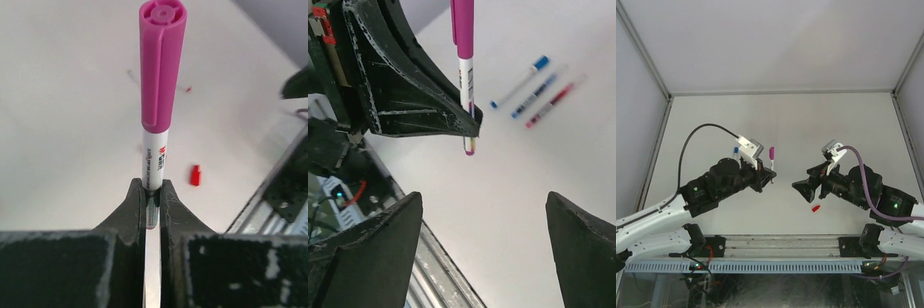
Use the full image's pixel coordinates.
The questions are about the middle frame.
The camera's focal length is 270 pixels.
1. Is the gripper lined up with the magenta-capped pen at (464, 34) to within 3 cm? Return JSON.
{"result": false}
2. How far in front of the tool tip does the magenta-capped pen at (464, 34) sit along the approach axis, ignoring sideways offset? In cm, please. Round it. Return JSON.
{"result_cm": 9}
